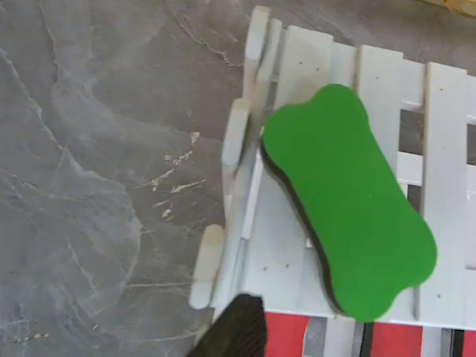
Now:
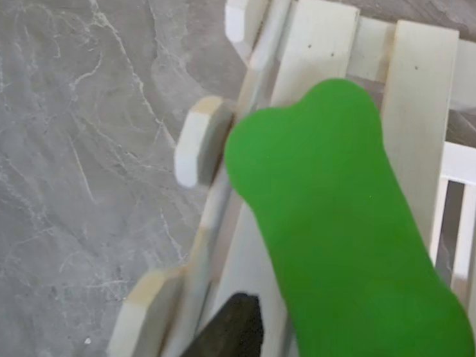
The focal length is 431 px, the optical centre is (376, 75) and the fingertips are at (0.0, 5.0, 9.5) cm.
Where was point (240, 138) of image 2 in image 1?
[273, 125]
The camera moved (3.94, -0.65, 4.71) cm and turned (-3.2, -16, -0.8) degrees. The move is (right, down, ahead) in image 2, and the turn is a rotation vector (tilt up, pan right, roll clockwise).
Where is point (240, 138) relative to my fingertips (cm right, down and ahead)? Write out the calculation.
Match in image 1: (273, 125)
Lens distortion: small
With the camera's turn undone = (273, 125) rotated by (3.2, 16, 0.8) degrees = (395, 99)
Shift in x = 395 - 240 = 155 px
Pixels from centre = 395 - 376 = 19 px
Depth = (focal length × move right - pixels from centre × move ahead) / shift = (431 × 3.94 - 19 × 4.71) / 155 = (1698.14 - 89.49) / 155 = 1608.65 / 155 = 10.4 cm
Right of the camera = (x - centre x) × depth / focal length = (240 - 376) × 10.4 / 431 = -3.3 cm
Down from the camera = (y - centre y) × depth / focal length = (138 - 75) × 10.4 / 431 = 1.5 cm
Offset = (right, down, depth) - fingertips = (-3.3, 1.5, 10.4) - (0.0, 5.0, 9.5) = (-3.3, -3.5, 0.9) cm
Would closing now pinch that exact spot? no
